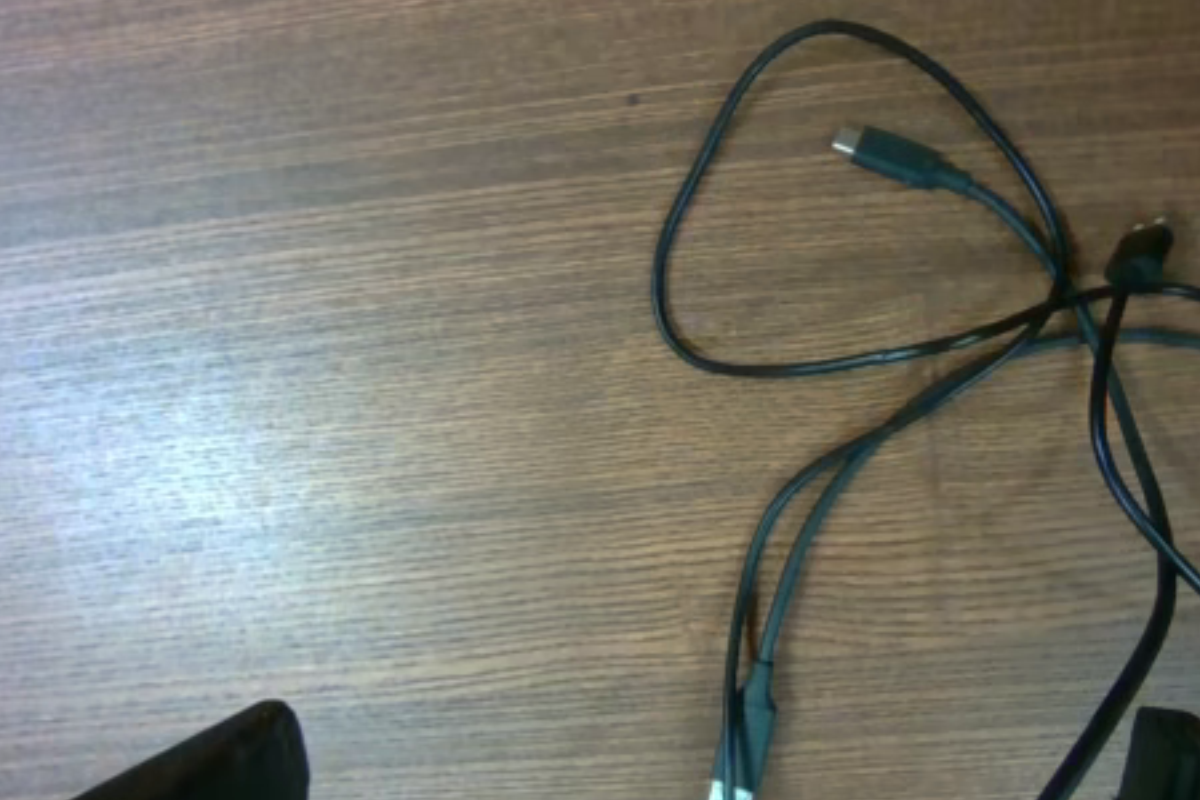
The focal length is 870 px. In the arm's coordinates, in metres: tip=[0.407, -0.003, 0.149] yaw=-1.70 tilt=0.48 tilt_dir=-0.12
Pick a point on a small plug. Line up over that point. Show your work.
Small plug: pixel (886, 153)
Where the gripper would land: (734, 581)
Error right in the image ≈ 0.044 m
Error up in the image ≈ 0.126 m
Image right, in the arm's axes = (cos(yaw), sin(yaw)) = (cos(-1.70), sin(-1.70)) = (-0.129, -0.992)
Image up, in the arm's axes = (-sin(yaw), cos(yaw)) = (0.992, -0.129)
Move = error right · image right + error up · image up = 0.044 · (-0.129, -0.992) + 0.126 · (0.992, -0.129) = (0.119, -0.060) m
New position = tip + move = (0.407, -0.003) + (0.119, -0.060) = (0.526, -0.063) m
Distance to move = √(0.119² + (-0.060)²) = 0.133 m
Lined up before the move (within 0.02 m)? 0.133 ≥ 0.02, so no
